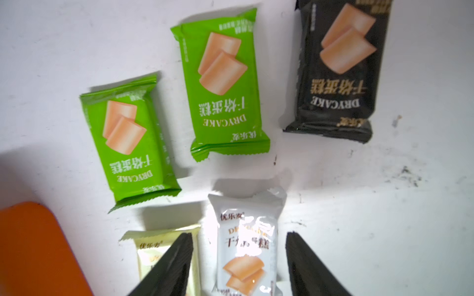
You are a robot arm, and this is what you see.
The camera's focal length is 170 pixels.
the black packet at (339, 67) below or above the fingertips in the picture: Above.
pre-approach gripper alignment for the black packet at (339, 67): Right by 2.2 in, then up by 3.3 in.
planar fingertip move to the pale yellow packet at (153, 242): Left by 2.4 in, then down by 0.9 in.
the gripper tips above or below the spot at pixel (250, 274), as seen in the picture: Above.
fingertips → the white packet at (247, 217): 0.8 in.
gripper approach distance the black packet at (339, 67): 1.6 in.
